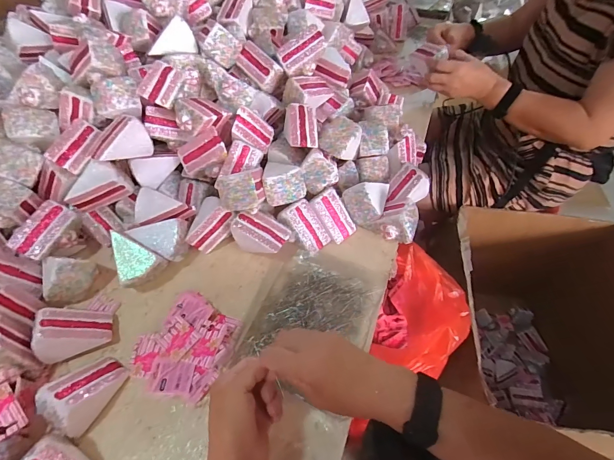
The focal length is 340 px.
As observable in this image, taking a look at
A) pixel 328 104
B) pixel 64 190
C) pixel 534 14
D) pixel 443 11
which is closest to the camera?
pixel 64 190

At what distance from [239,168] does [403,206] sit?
0.947 ft

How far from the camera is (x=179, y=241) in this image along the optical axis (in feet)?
1.80

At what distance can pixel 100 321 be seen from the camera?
49.9 cm

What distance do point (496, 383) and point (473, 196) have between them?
75.5cm

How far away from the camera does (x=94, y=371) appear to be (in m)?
0.45

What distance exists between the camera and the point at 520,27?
3.379ft

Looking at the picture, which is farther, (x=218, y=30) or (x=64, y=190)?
(x=218, y=30)

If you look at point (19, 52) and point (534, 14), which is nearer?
point (19, 52)

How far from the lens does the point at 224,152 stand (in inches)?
21.58

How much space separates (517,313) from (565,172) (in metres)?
0.73

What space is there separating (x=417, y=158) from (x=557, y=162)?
0.73m

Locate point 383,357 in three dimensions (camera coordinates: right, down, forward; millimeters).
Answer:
(124, 206, 544)

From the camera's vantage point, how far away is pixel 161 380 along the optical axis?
0.45 metres

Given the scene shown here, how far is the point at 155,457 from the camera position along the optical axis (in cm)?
41.4

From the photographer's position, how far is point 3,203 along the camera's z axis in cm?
51.4

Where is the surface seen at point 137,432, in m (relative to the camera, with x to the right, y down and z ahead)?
(-0.215, 0.256, 0.426)

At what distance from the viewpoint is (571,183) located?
1205mm

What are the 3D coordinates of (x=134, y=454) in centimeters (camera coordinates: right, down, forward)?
(-21.3, 27.7, 41.4)

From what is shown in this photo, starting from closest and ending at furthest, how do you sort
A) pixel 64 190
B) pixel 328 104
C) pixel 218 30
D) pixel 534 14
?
pixel 64 190 < pixel 218 30 < pixel 328 104 < pixel 534 14

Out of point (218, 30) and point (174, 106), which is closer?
point (174, 106)

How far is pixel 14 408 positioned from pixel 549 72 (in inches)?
52.57

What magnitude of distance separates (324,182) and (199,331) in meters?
0.31
